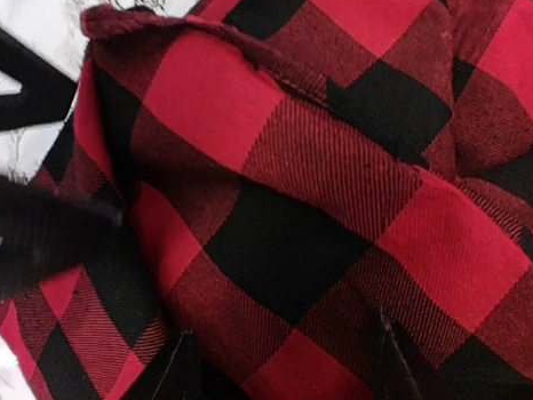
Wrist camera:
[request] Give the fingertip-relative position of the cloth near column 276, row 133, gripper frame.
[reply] Move the gripper 0 centimeters to the right, 5 centimeters up and 3 centimeters forward.
